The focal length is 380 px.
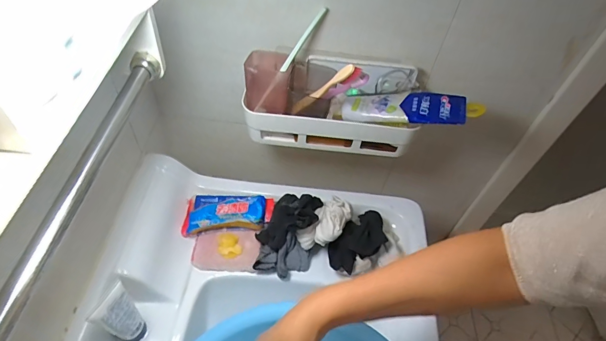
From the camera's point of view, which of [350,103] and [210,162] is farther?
[210,162]

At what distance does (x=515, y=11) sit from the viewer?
0.528 metres

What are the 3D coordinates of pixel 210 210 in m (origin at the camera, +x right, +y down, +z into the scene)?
(-0.151, 0.065, 0.616)

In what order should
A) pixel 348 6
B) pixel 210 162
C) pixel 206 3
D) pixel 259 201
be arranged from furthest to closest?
pixel 210 162 → pixel 259 201 → pixel 348 6 → pixel 206 3

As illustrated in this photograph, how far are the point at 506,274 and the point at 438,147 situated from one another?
391mm

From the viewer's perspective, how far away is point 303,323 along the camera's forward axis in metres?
0.374

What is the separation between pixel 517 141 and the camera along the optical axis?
0.683 metres

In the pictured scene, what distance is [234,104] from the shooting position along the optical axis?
64.7 centimetres

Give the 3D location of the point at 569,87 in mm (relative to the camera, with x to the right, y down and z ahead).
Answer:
(401, -125, 569)

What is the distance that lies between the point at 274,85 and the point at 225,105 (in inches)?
6.68

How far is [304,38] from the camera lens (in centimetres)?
54.1

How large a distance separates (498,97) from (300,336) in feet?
1.604

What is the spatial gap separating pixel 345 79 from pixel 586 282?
0.294 meters

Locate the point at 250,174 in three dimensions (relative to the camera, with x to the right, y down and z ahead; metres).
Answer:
(-0.110, 0.009, 0.794)

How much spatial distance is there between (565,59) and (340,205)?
0.382 m

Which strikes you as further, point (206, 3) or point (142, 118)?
point (142, 118)

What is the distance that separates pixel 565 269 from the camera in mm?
297

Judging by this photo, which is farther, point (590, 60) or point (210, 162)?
point (210, 162)

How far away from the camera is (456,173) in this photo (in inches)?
30.70

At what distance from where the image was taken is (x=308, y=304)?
0.381m

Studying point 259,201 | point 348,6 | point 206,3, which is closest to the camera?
point 206,3

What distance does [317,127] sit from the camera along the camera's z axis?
52.7 cm
